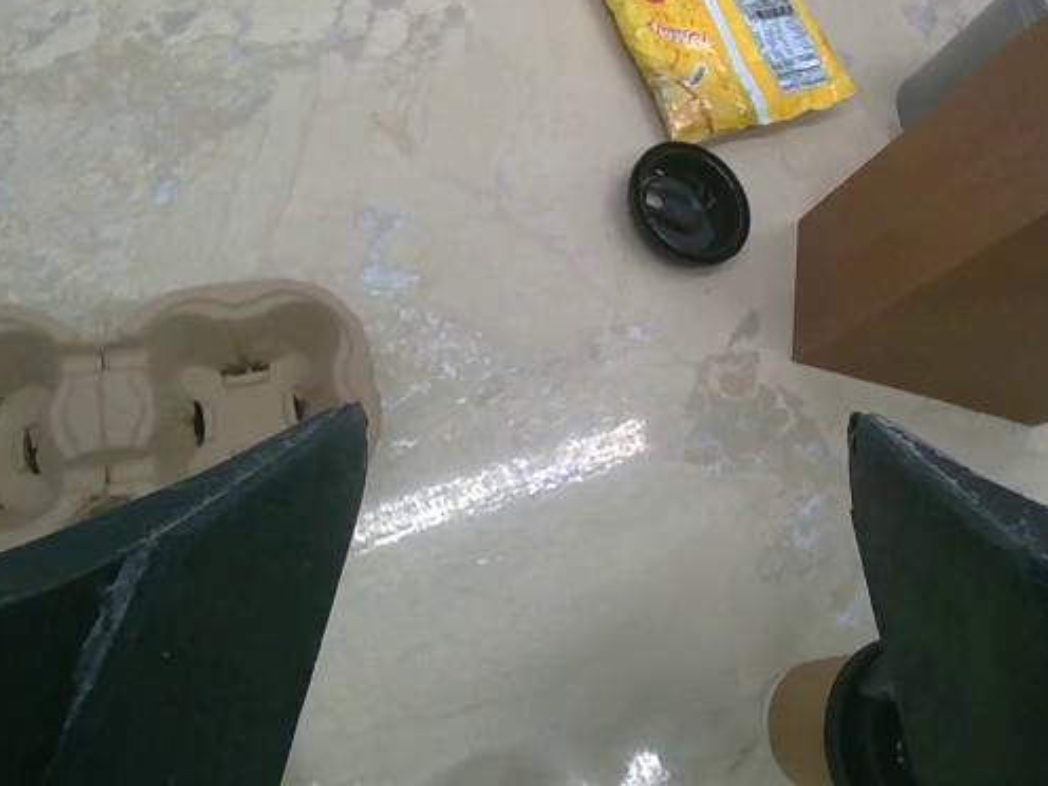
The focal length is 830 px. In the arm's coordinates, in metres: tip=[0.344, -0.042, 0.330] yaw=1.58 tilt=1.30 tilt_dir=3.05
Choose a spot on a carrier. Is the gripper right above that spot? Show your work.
Carrier: pixel (172, 385)
Spot straight below the gripper: (413, 586)
Offset right in the image ≈ -0.121 m
Offset up in the image ≈ 0.077 m
Image right, in the arm's axes = (cos(yaw), sin(yaw)) = (cos(1.58), sin(1.58)) = (-0.009, 1.000)
Image up, in the arm's axes = (-sin(yaw), cos(yaw)) = (-1.000, -0.009)
Move = offset right * image right + offset up * image up = -0.121 * (-0.009, 1.000) + 0.077 * (-1.000, -0.009) = (-0.076, -0.122) m
Target = tip + move = (0.344, -0.042) + (-0.076, -0.122) = (0.268, -0.164) m
Distance to move = sqrt((-0.076)^2 + (-0.122)^2) = 0.144 m
Lined up (within 0.02 m)? 0.144 >= 0.02, so no
